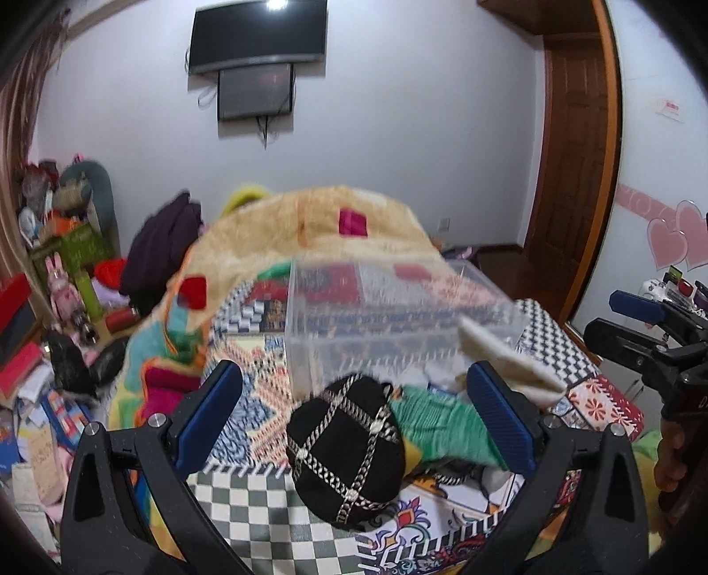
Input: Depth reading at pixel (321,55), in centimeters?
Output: 101.9 cm
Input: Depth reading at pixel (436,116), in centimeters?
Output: 141.9 cm
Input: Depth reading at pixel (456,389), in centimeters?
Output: 26.2 cm
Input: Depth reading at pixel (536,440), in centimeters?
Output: 5.5 cm
